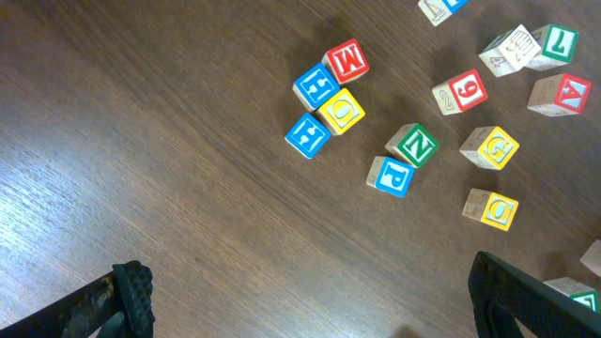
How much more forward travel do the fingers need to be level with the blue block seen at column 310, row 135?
7.3 in more.
